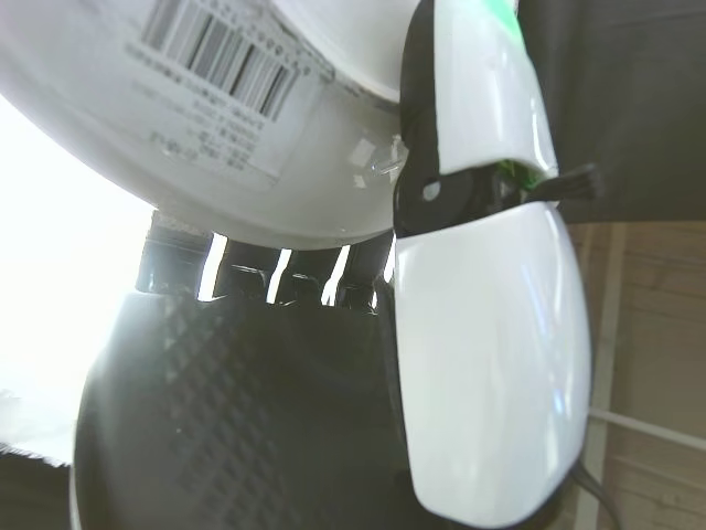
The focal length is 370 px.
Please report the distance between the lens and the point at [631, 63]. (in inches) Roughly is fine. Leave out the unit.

23

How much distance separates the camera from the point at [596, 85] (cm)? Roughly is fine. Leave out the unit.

63

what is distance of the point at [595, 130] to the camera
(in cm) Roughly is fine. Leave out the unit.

68

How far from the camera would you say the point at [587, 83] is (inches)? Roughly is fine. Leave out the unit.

25

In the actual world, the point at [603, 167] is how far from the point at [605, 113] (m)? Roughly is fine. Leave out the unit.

0.10

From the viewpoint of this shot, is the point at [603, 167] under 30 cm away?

no

